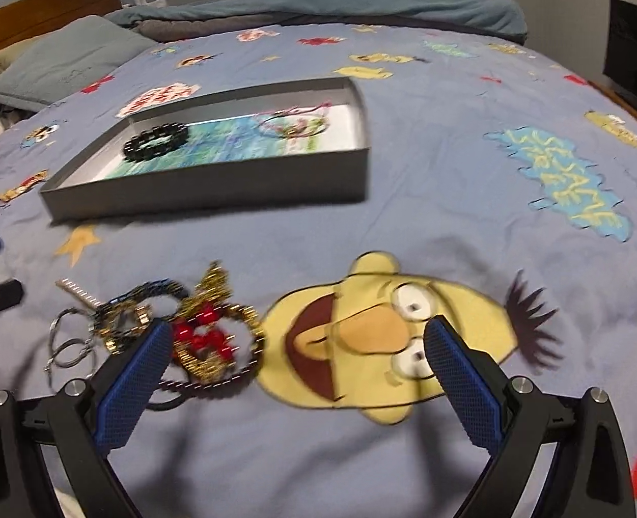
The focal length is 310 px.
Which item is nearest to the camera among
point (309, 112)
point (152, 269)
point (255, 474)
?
point (255, 474)

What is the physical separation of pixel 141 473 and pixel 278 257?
141mm

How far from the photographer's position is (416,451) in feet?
0.369

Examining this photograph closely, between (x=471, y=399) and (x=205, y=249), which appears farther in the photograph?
(x=205, y=249)

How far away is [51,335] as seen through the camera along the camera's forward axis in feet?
0.534

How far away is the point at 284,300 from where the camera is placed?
159 millimetres

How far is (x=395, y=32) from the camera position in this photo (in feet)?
2.535

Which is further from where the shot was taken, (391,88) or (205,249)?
(391,88)

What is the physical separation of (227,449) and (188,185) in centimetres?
16.1

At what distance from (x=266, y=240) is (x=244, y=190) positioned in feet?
0.127

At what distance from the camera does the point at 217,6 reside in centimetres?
93.6

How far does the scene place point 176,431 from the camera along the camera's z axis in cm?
12.5

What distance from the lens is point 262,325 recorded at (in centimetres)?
15.3

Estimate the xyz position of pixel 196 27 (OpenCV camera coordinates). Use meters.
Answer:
(-0.486, -0.942, 0.949)

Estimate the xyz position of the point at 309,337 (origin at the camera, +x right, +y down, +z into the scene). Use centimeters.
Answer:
(-0.4, 3.7, 14.6)

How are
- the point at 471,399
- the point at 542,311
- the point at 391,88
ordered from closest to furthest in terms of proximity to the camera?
the point at 471,399
the point at 542,311
the point at 391,88

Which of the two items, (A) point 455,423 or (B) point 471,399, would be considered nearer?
(B) point 471,399

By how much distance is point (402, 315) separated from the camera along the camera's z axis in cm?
14.8

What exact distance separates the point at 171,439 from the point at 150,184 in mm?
163

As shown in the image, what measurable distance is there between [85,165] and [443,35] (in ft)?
3.369

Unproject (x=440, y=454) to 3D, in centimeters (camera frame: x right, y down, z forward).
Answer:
(5.4, 8.6, 11.0)

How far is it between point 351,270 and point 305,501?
116 millimetres

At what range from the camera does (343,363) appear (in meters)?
0.137
